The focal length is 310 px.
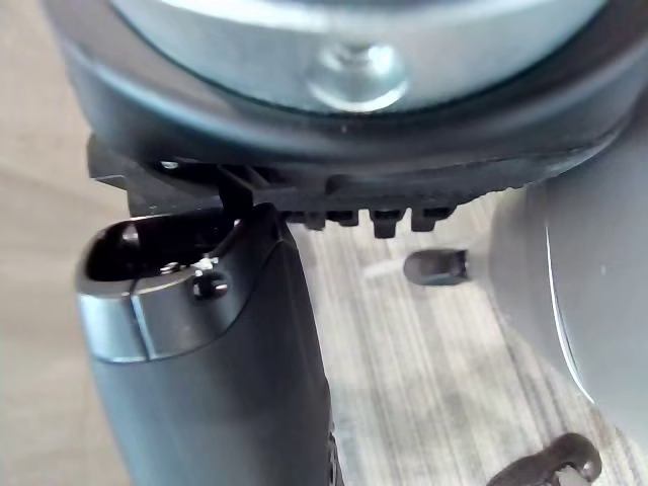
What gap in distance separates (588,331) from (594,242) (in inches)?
1.20

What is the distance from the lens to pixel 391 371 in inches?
22.63

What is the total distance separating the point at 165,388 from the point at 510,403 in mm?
621

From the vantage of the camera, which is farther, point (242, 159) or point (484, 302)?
point (484, 302)

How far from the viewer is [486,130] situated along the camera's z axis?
54mm

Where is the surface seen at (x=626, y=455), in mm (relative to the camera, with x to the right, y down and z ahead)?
(477, 336, 473)

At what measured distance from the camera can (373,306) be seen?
23.52 inches

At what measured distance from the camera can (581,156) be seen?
69 millimetres

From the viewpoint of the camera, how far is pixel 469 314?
549 mm

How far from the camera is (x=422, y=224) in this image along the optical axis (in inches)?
4.20

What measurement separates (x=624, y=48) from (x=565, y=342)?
9.5 cm

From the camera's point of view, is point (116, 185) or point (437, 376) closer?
point (116, 185)

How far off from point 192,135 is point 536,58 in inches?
2.28

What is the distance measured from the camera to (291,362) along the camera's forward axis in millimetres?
67

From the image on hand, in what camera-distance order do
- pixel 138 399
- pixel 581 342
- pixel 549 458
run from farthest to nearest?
1. pixel 549 458
2. pixel 581 342
3. pixel 138 399

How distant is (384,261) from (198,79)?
0.567 metres

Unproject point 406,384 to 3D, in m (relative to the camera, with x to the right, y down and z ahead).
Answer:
(0.141, 0.254, 0.564)

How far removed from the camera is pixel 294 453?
0.067 metres

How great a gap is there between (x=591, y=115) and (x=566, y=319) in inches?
2.97

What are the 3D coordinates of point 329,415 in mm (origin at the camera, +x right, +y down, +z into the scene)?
(0, 48, 86)

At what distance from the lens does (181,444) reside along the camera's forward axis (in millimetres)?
54

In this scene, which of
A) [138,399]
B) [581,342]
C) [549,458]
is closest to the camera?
[138,399]

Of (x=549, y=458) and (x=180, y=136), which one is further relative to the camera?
(x=549, y=458)
